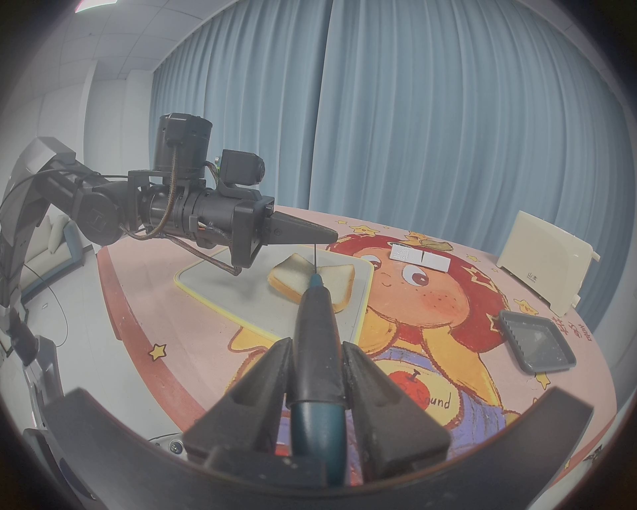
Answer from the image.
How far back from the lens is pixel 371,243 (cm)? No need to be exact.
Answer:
~38 cm
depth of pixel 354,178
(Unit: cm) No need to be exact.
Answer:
~96 cm
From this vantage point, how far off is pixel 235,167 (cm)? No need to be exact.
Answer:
~14 cm
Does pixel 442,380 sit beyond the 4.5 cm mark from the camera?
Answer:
Yes
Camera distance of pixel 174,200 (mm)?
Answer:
~125 mm
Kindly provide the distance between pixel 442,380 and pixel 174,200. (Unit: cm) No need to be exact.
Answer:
~29 cm
